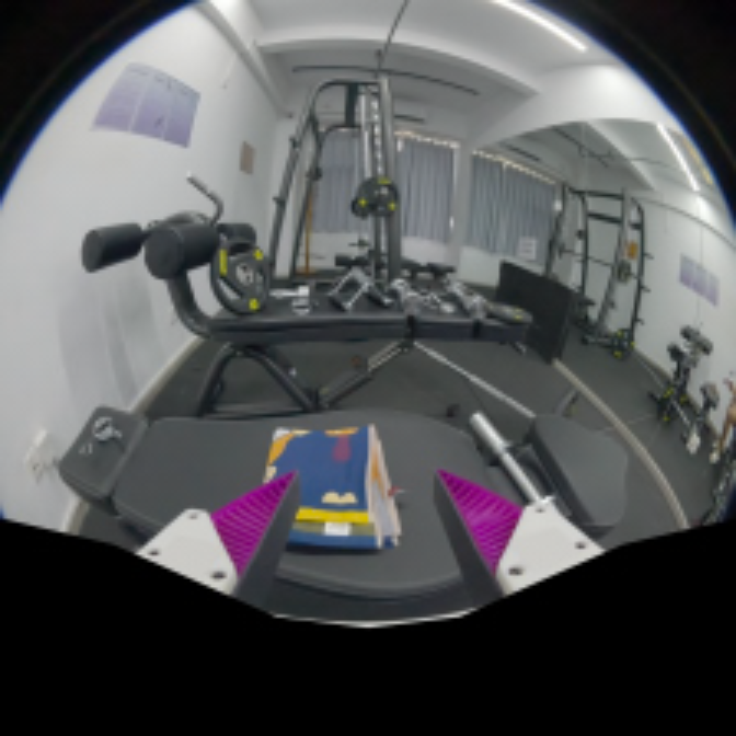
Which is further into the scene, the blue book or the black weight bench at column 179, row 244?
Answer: black weight bench
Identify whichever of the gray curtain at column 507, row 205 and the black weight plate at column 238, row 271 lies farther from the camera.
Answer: gray curtain
